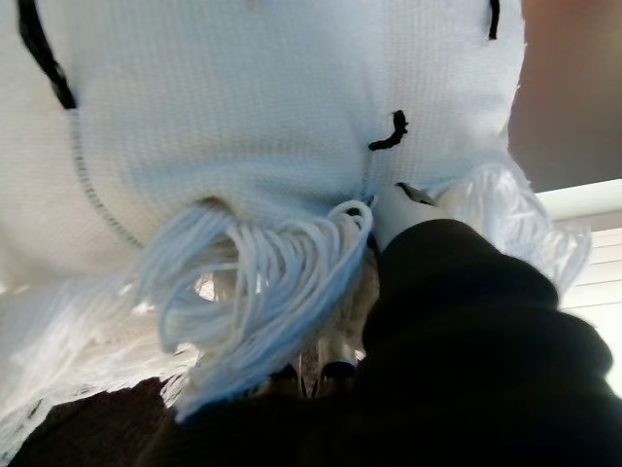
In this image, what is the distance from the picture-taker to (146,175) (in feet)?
0.284

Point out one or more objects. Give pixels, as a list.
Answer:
- cushion (243,108)
